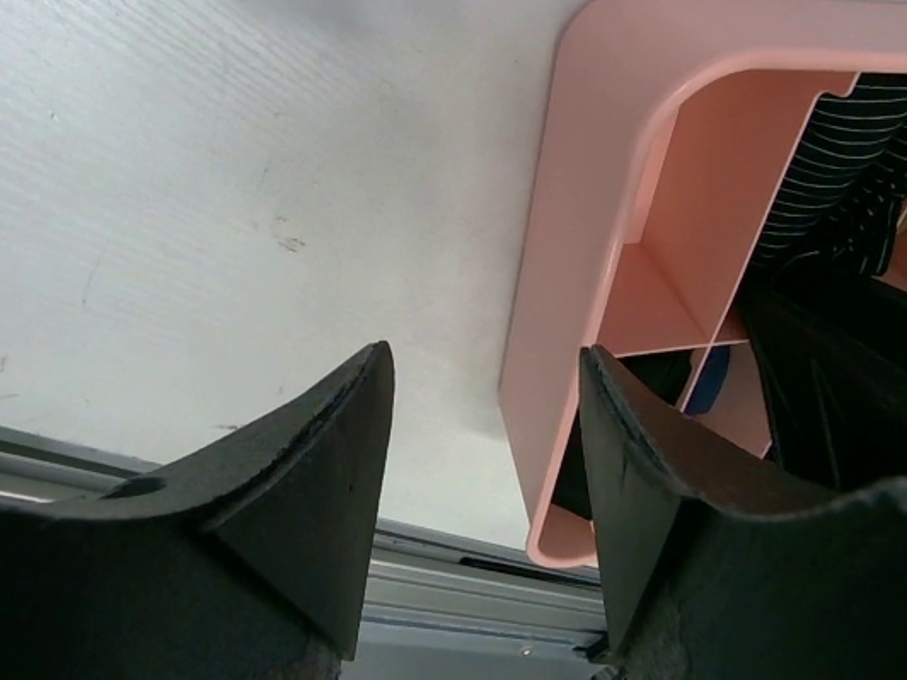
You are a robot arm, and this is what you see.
Is the pink divided plastic tray @ 682,96 sitting left or right of the fingertips? -> right
